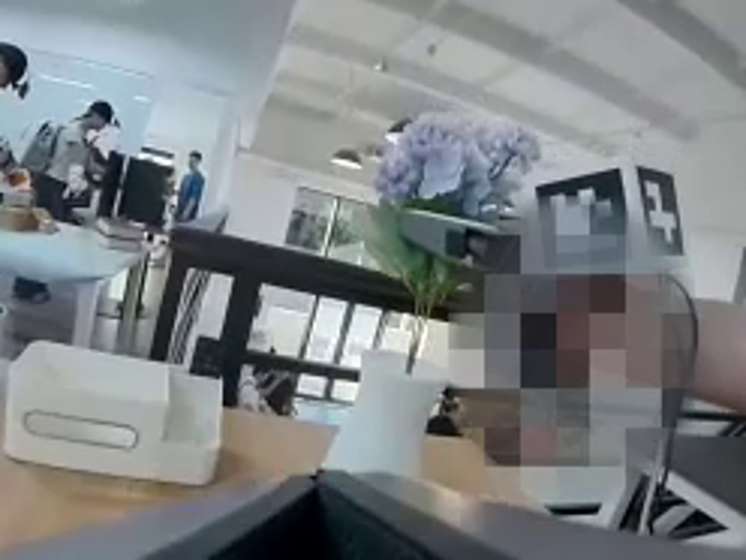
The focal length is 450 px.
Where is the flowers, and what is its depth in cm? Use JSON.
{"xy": [458, 167], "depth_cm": 32.7}
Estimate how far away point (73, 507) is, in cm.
40.3
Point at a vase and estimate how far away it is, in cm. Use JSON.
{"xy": [389, 410], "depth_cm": 37.9}
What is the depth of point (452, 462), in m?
0.750
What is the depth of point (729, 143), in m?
4.367
